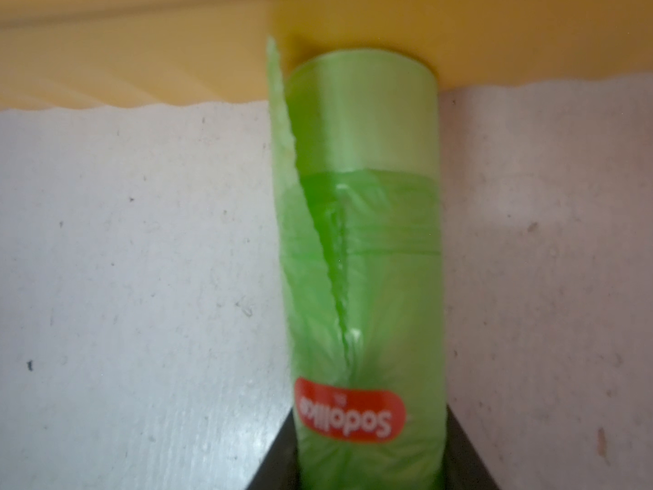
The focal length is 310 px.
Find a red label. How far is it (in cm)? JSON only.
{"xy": [347, 414], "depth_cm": 6.6}
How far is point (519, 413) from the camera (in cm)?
9.6
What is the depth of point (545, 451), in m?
0.09
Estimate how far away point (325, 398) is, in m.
0.07
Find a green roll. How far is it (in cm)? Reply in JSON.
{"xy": [352, 109], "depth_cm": 7.0}
